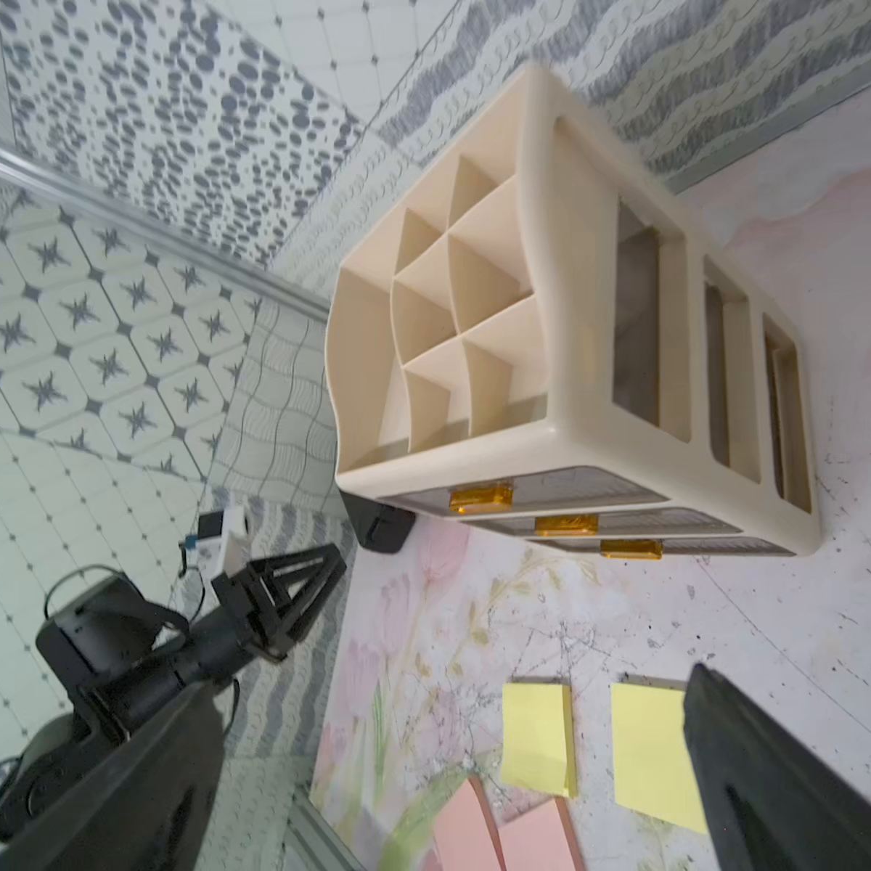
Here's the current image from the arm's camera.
Prompt: how far ahead along the gripper direction is the gold handle located at (x=477, y=500)
Answer in inches.
Response: 6.4

Prompt: Left/right offset of the gold handle located at (x=477, y=500) with respect to the end effector? Answer in inches. Use signs: + is right.
Response: 0.6

Prompt: Looking at this photo, what's the depth of the yellow sticky note located at (x=656, y=784)? Answer in inches.
Response: 13.8

Prompt: Give the lateral move that would center the gripper on the yellow sticky note located at (x=656, y=784). Answer in inches. Positive means right.
Response: 5.8

Prompt: Work out whether, in its camera frame, the gripper shifts up or down to point straight at the yellow sticky note located at (x=656, y=784).
Response: down

